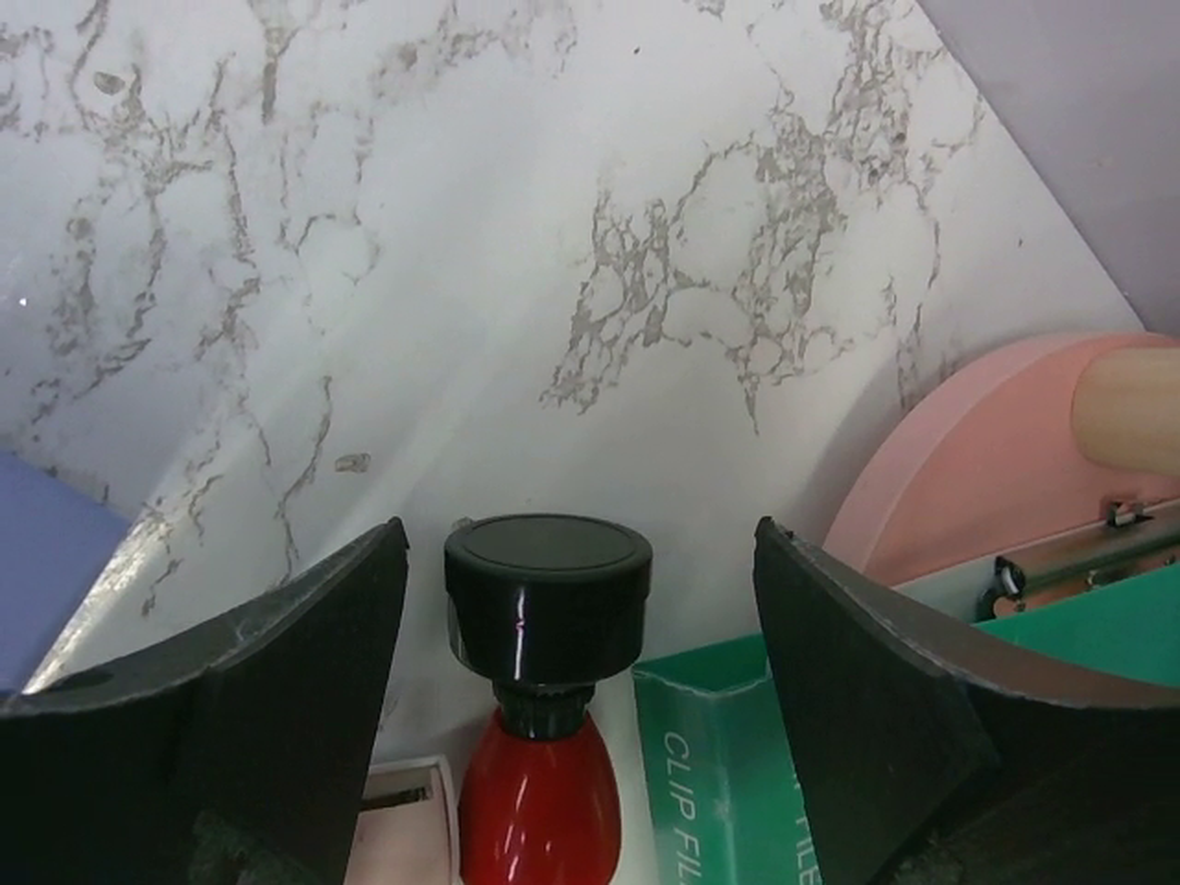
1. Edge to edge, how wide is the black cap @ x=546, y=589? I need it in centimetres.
3.7 centimetres.
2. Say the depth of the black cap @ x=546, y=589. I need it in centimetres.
12.8 centimetres.
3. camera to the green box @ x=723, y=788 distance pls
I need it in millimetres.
134 millimetres.
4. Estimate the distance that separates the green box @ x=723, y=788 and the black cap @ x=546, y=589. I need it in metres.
0.051 metres.
